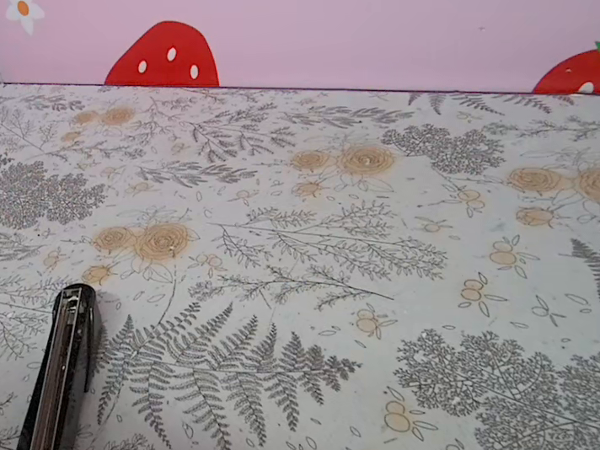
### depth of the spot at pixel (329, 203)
~0.451 m

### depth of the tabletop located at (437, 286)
~0.385 m

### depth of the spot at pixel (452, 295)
~0.379 m

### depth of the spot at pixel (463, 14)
~0.563 m

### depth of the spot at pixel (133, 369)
~0.333 m

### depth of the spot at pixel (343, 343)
~0.351 m

